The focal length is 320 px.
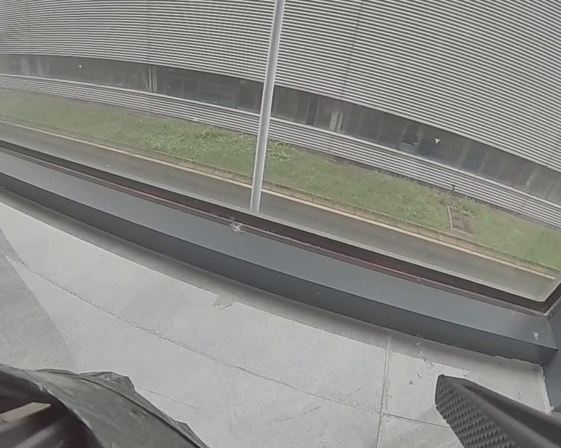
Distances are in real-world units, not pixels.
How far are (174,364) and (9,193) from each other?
0.50m

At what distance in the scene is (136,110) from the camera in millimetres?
442

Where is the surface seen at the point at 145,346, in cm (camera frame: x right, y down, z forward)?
(-16.3, 14.8, 35.8)

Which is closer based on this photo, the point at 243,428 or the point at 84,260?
the point at 243,428

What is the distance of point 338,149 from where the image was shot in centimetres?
39.6

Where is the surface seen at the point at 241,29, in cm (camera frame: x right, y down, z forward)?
(-4.5, -22.8, 34.2)

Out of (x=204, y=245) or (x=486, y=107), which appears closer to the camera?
(x=486, y=107)

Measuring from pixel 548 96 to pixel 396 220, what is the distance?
24.7cm

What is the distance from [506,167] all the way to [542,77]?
0.12 meters

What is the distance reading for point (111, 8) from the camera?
0.36 metres

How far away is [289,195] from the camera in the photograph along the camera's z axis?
45.5 cm

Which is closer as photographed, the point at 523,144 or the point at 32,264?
the point at 523,144

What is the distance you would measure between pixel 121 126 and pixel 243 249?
0.904 feet

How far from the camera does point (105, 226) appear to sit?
48.2 cm

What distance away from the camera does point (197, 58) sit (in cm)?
37.6

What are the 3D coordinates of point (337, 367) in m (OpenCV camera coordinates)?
(0.070, 0.176, 0.375)

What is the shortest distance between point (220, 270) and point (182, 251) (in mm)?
63

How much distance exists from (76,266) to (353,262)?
407 mm

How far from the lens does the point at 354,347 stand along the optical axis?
399 mm

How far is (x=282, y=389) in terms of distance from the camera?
34.4cm

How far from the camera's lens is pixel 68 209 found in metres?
0.49
